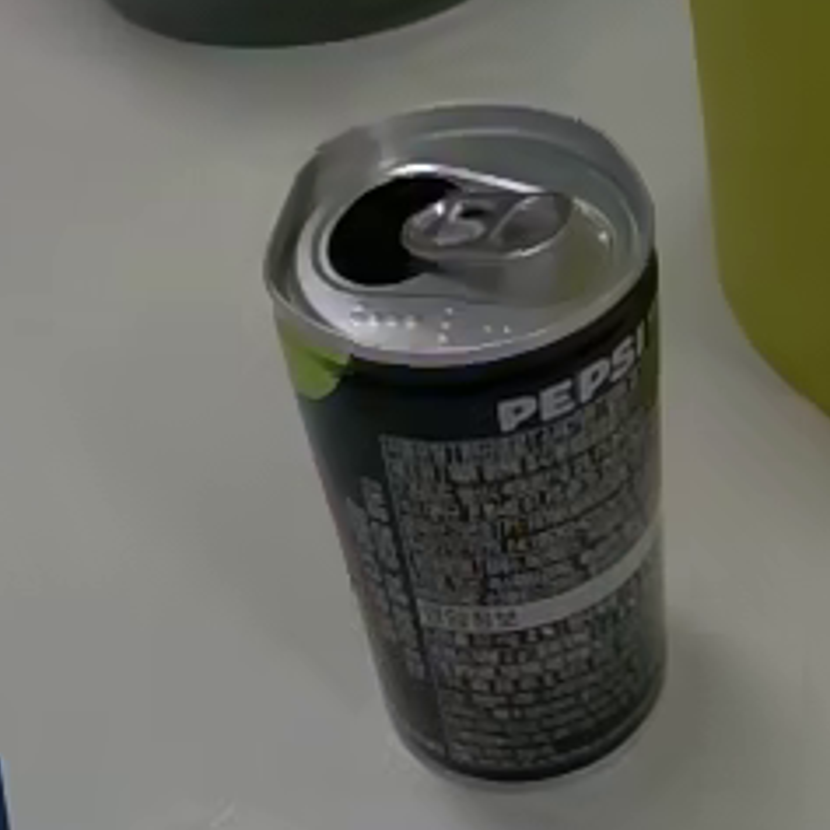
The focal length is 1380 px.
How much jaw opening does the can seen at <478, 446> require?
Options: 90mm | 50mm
50mm

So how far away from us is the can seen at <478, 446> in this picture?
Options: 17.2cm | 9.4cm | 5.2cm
17.2cm

